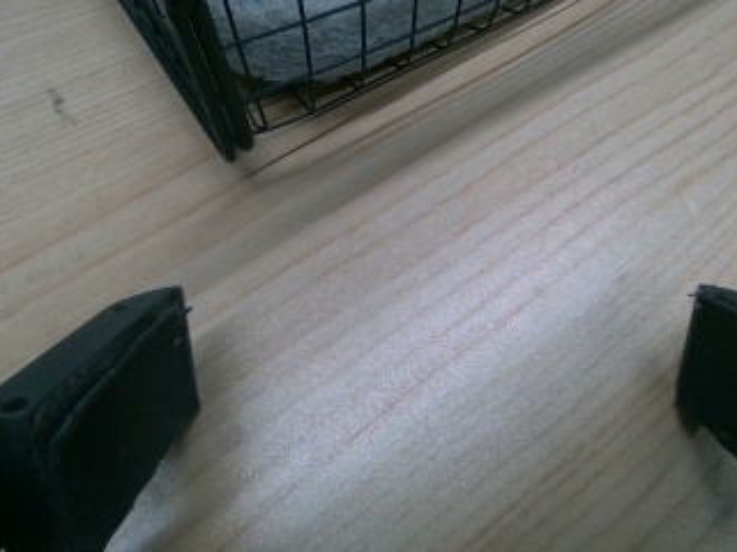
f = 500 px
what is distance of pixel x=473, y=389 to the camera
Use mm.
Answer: 98 millimetres
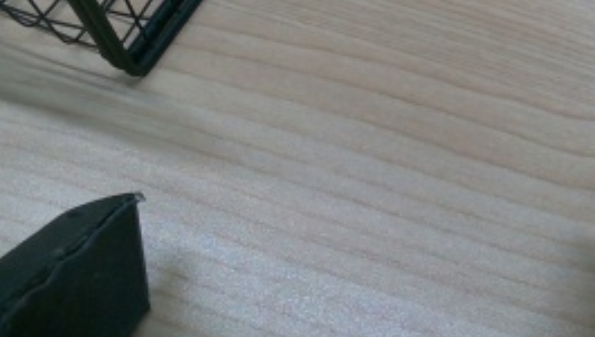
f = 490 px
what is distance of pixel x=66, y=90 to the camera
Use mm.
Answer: 127 millimetres
